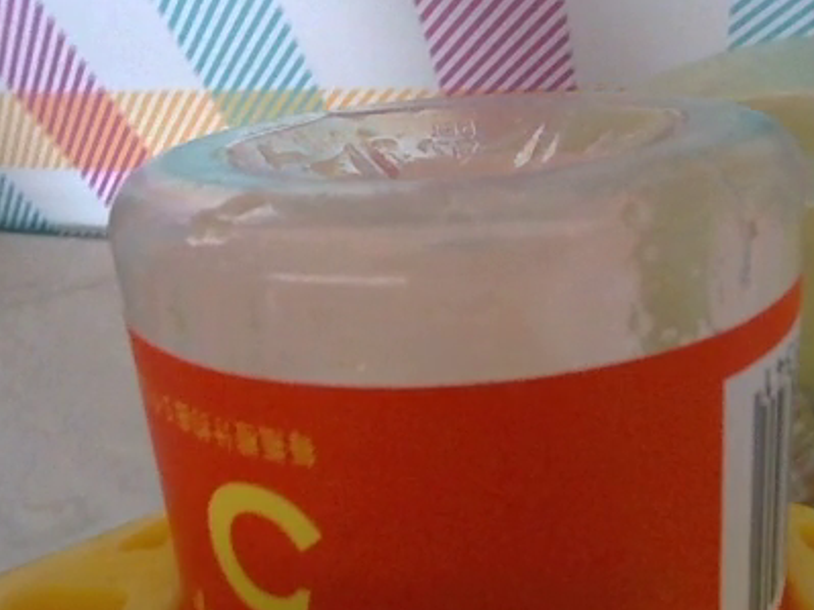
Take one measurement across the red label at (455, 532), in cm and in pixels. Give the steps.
True span ~ 4.5 cm
Endpoints: (177, 553), (720, 513)
Apparent span = sqrt((720 - 177)**2 + (553 - 513)**2) = 544 px
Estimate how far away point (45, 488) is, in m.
0.585
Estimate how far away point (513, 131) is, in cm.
10.5
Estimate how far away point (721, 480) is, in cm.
6.1
